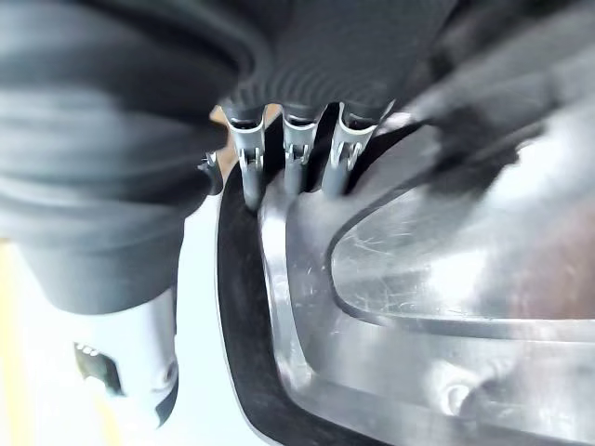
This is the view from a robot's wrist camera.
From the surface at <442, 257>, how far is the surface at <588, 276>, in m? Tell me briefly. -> Roughly 0.046 m in a straight line.
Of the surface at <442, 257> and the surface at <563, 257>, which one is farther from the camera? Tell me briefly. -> The surface at <442, 257> is further.
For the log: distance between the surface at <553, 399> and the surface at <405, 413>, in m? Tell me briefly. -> Around 0.053 m.
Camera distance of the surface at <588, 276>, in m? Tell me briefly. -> It's roughly 0.099 m from the lens.
